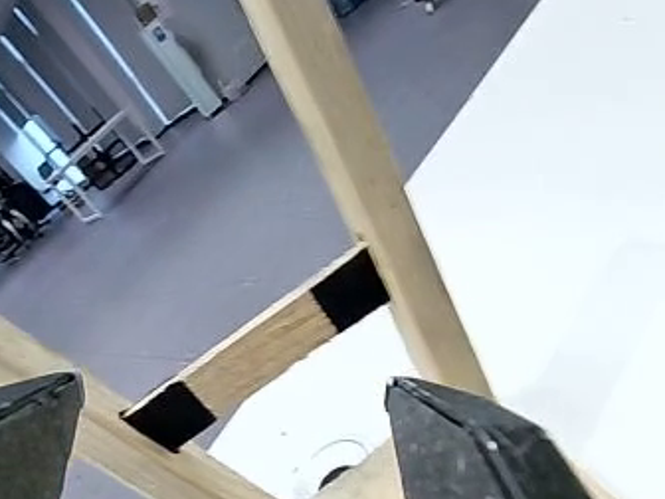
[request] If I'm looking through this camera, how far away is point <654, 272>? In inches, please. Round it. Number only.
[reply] 14
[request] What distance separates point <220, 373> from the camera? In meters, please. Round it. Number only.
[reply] 0.21
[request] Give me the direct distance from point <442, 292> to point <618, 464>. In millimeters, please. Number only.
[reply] 121
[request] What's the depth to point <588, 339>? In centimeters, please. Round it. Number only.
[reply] 33
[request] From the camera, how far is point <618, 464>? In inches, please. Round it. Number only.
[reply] 10
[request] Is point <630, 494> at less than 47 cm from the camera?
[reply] Yes.
